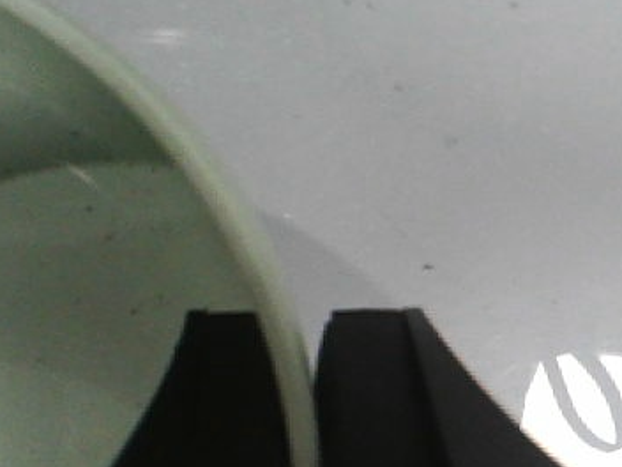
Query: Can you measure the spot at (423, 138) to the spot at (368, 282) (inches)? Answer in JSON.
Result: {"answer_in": 1.2}
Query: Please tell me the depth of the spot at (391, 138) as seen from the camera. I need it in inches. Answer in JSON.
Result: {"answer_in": 6.8}
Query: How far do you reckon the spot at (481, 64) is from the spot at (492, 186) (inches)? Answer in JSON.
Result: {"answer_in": 1.0}
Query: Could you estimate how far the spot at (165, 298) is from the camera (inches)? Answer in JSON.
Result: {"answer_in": 6.2}
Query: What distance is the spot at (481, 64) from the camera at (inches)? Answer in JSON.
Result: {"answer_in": 6.7}
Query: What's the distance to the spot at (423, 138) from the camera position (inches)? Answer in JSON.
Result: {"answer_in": 6.8}
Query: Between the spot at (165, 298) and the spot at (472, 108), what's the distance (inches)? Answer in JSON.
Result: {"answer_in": 2.7}
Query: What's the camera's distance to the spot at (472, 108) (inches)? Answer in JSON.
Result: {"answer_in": 6.7}
